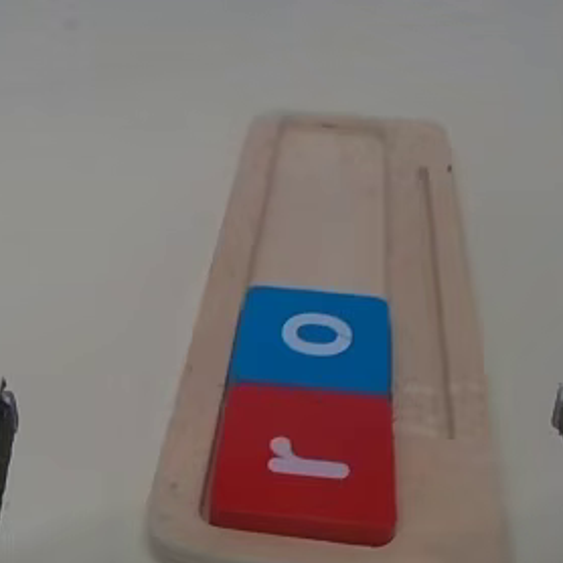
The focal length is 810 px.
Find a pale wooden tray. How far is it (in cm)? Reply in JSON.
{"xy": [337, 201], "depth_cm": 22.2}
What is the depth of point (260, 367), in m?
0.158
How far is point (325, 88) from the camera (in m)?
0.283
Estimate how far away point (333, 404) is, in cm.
15.0
